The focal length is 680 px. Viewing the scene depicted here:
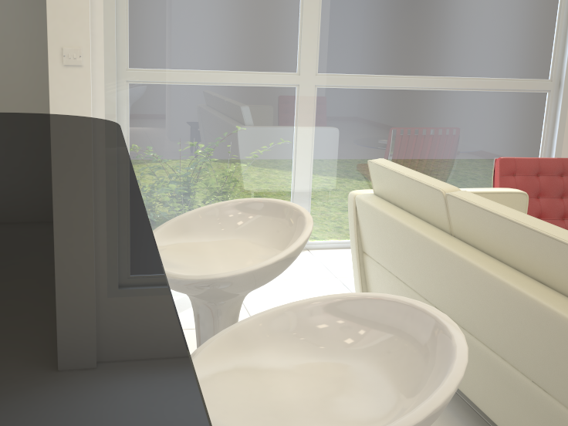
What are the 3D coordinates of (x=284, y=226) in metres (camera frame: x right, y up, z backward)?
(0.00, -0.04, -1.83)

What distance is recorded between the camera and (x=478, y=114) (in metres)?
5.17

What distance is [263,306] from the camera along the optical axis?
3.88m

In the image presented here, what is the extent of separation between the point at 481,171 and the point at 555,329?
3.47 metres

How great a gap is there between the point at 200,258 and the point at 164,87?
9.81 feet

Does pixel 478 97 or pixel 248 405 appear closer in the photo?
pixel 248 405

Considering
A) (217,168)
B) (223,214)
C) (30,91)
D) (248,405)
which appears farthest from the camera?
(30,91)

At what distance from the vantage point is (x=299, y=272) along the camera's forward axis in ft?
14.9

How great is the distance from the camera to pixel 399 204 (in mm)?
3125

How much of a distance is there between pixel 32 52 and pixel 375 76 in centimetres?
485

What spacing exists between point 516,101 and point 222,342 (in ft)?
15.0

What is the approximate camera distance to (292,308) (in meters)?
1.25

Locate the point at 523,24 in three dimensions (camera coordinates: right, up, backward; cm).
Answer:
(176, 139, -510)

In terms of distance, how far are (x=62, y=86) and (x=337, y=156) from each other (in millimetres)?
1960

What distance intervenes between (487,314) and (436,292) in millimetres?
379

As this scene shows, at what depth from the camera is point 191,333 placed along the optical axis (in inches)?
137

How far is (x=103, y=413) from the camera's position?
38 cm

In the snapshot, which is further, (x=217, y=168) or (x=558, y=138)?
(x=558, y=138)

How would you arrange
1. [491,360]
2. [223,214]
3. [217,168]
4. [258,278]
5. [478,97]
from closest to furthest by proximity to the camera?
[258,278]
[223,214]
[491,360]
[217,168]
[478,97]

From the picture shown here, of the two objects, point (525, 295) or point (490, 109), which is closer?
point (525, 295)

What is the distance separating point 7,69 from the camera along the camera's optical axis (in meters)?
7.93

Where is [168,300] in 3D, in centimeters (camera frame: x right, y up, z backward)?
(-9, -7, -55)

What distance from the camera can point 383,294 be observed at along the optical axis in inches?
47.6
